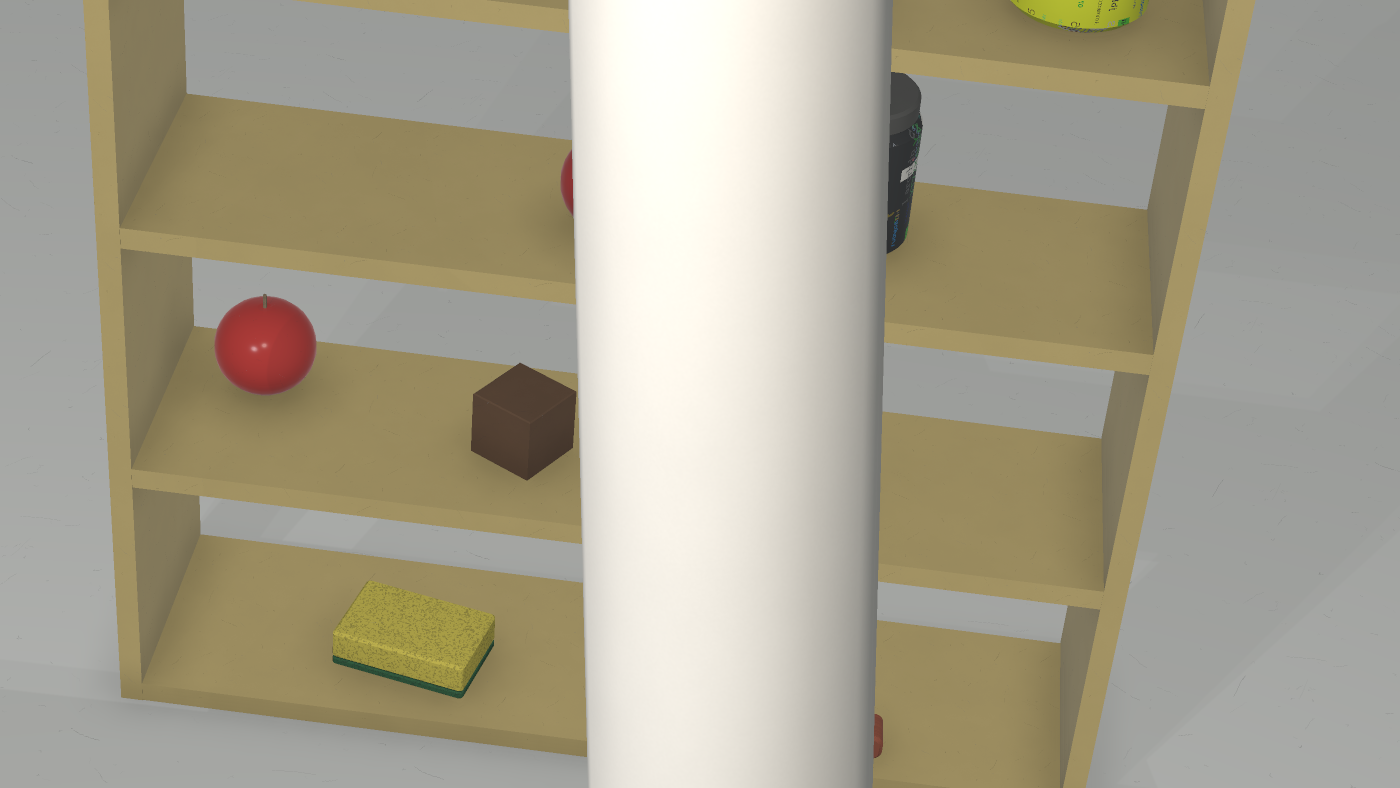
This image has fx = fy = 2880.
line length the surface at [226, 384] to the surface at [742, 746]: 1.41 m
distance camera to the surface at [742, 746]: 0.61 m
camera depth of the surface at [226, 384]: 1.98 m
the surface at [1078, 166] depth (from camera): 2.70 m
